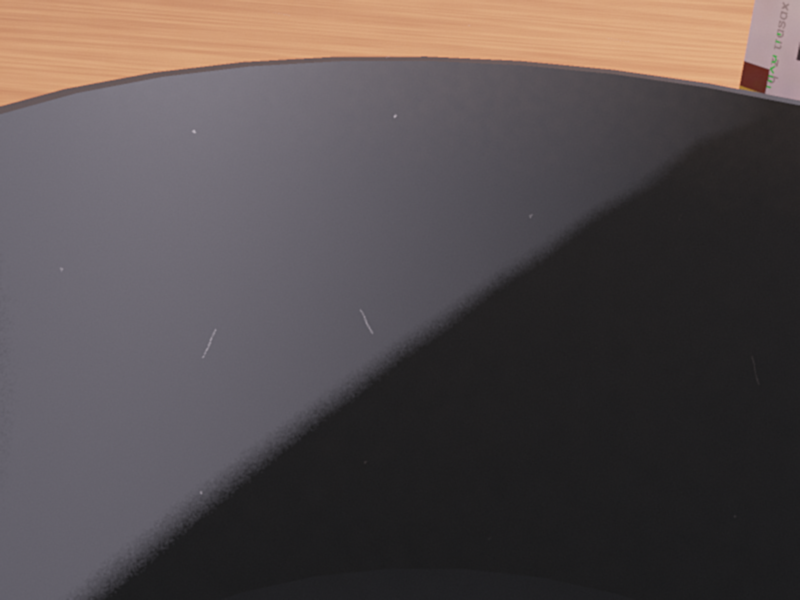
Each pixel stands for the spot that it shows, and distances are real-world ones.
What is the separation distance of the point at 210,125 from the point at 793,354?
0.379 feet

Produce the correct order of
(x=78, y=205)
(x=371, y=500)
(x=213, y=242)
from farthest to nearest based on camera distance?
(x=371, y=500), (x=213, y=242), (x=78, y=205)

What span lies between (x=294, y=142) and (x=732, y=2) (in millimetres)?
633

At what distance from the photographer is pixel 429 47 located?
0.697 metres

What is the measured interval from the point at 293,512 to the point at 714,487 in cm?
8.5

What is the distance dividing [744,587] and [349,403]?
8.8 centimetres

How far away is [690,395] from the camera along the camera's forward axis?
0.279 m

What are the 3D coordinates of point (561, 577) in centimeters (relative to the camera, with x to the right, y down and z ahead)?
(3.5, 5.9, 30.4)

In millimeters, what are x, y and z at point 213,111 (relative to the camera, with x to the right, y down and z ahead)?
(-32, -33, 247)

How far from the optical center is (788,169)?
0.838ft

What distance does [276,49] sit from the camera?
67.4 cm

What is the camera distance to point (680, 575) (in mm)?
294

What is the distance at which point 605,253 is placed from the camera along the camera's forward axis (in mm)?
274

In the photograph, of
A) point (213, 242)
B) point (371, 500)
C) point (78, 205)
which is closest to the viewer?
point (78, 205)

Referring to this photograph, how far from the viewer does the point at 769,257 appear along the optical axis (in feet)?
0.861

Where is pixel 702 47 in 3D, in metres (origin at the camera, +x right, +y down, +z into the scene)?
(0.157, -0.131, 0.736)

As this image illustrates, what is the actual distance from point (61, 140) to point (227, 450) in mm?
77

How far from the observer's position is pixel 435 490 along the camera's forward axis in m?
0.297

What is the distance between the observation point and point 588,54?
707 millimetres

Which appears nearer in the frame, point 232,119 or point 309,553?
point 232,119

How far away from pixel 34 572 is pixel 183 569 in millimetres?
38

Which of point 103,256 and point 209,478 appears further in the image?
point 209,478

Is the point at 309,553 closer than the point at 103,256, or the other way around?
the point at 103,256
